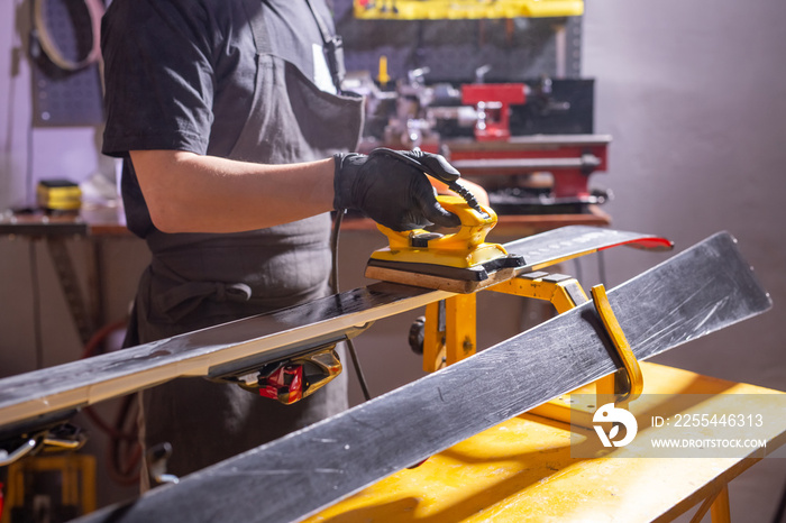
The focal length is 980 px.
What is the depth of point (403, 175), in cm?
117.0
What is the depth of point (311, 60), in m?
1.537
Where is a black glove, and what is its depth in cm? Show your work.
Location: (393, 187)
Edges: (335, 175), (459, 220)
Size in pixels = √((459 − 335)² + (220 − 175)²) = 132 px
Real size ≈ 16.0 cm
Distance = focal length × real size / size in pixels = 980 × 16.0 / 132 = 118.8 cm
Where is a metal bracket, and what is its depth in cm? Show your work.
Location: (622, 351)
Edges: (599, 285), (632, 400)
Size in pixels = √((632 − 599)² + (400 − 285)²) = 120 px
Real size ≈ 15.8 cm
Distance = focal length × real size / size in pixels = 980 × 15.8 / 120 = 129.0 cm
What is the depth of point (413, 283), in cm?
125.2
